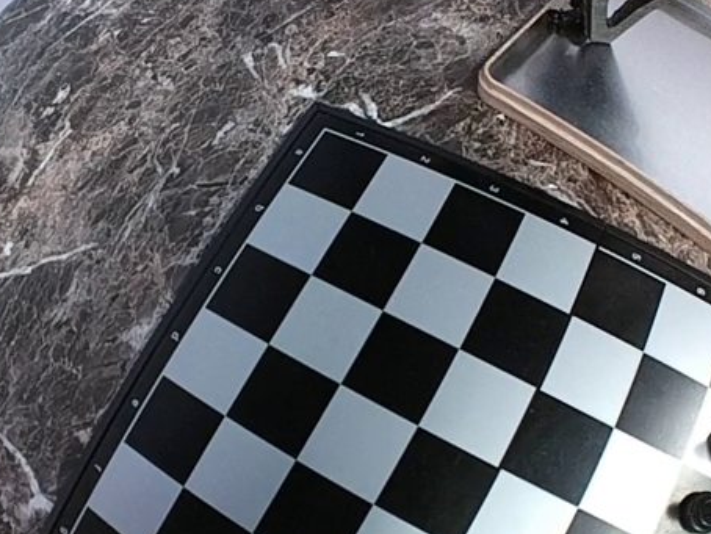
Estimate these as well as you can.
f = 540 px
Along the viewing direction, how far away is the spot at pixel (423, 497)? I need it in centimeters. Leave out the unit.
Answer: 17.1
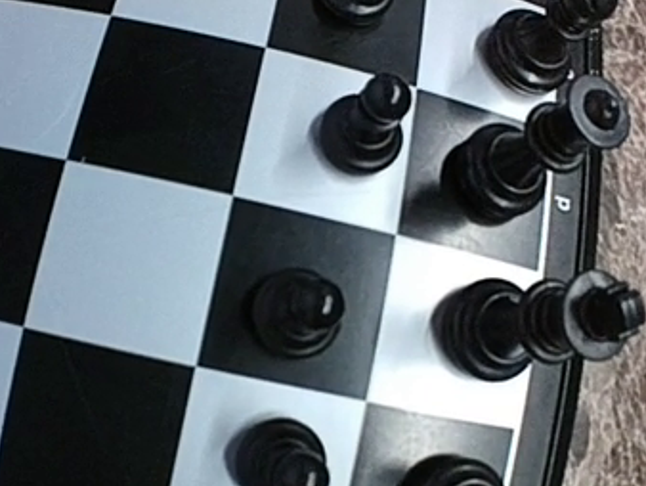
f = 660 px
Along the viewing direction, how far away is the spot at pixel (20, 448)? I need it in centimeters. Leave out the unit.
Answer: 10.2
